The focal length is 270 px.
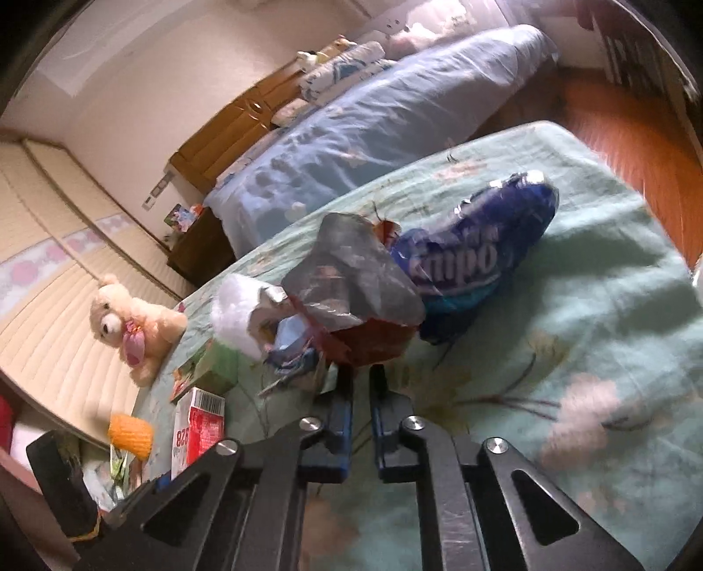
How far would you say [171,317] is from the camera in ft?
1.312

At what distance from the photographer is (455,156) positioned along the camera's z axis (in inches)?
8.89

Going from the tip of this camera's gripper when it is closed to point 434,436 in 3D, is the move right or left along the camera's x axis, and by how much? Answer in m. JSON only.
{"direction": "right", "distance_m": 0.022}

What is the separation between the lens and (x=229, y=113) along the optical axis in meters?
1.746

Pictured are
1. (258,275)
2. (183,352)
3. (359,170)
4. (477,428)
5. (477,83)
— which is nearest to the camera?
(477,428)

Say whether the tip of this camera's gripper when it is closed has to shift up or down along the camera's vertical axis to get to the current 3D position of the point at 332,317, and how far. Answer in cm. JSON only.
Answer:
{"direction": "up", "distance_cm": 3.1}

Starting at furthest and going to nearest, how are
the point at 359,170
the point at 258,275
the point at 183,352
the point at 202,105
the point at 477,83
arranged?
the point at 202,105, the point at 477,83, the point at 359,170, the point at 183,352, the point at 258,275

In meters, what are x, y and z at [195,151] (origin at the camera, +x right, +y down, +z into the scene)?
(-1.370, -1.278, 1.736)

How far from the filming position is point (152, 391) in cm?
38.7

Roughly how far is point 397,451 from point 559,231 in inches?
5.46

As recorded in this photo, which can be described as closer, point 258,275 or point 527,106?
point 258,275

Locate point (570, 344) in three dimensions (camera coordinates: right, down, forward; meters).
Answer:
(0.094, 0.019, 0.091)

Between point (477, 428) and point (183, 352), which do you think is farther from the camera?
point (183, 352)

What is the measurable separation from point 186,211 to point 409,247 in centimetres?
230.7

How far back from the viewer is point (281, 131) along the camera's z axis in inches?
67.09

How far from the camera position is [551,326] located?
101mm

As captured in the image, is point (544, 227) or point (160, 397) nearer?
point (544, 227)

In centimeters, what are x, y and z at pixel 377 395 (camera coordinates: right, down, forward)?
(0.8, 3.6, 9.8)

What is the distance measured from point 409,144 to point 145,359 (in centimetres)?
67.5

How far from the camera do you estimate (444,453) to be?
6.5 centimetres

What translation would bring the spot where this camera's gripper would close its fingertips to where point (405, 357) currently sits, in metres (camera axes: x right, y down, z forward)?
(0.025, -0.007, 0.013)

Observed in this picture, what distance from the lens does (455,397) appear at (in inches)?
4.45

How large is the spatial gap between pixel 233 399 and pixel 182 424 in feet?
0.183

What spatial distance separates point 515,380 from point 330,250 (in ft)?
0.312

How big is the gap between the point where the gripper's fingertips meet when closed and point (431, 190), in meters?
0.171

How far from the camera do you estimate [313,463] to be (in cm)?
6.9

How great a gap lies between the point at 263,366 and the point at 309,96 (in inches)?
77.25
